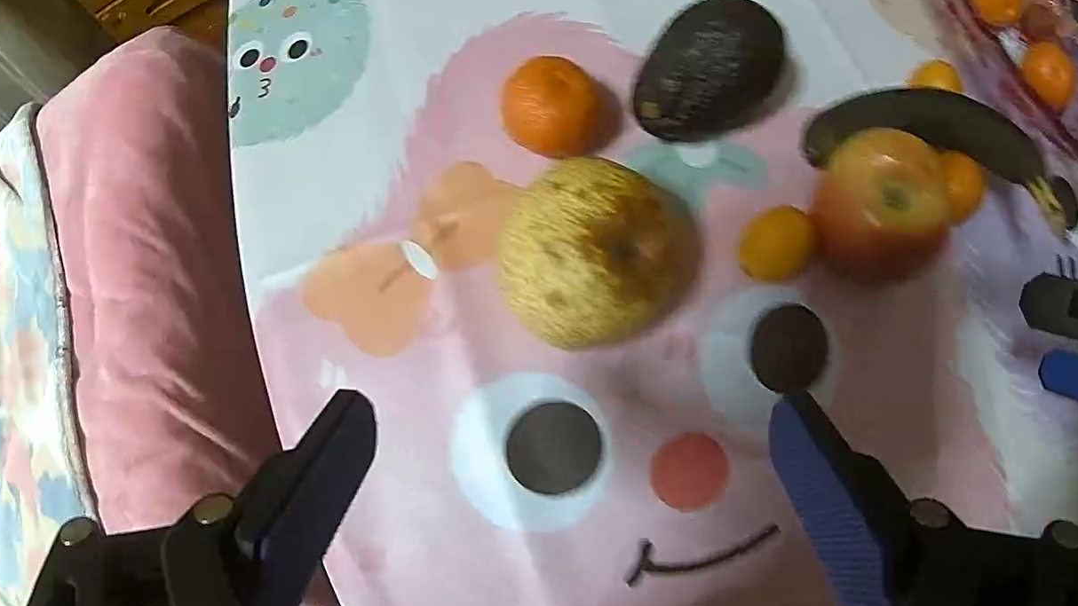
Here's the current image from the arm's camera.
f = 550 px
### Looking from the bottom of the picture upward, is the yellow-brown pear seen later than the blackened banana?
no

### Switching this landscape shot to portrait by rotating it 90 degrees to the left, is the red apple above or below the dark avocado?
above

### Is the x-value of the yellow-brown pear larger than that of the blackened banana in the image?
no

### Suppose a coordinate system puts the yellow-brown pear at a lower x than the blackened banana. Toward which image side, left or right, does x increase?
right

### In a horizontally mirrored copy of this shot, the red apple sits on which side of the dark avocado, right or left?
left

